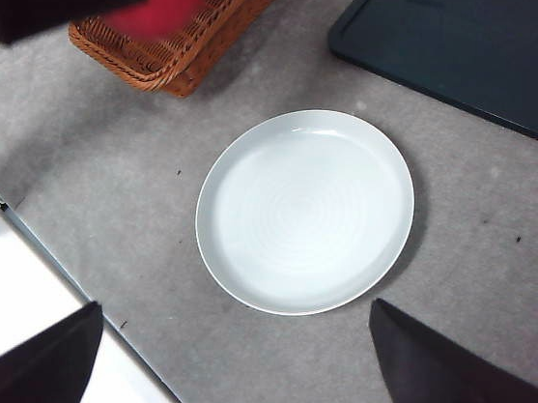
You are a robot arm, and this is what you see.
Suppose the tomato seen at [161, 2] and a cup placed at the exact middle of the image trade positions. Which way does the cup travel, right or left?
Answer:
left
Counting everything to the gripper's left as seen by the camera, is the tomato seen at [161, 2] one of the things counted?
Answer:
yes
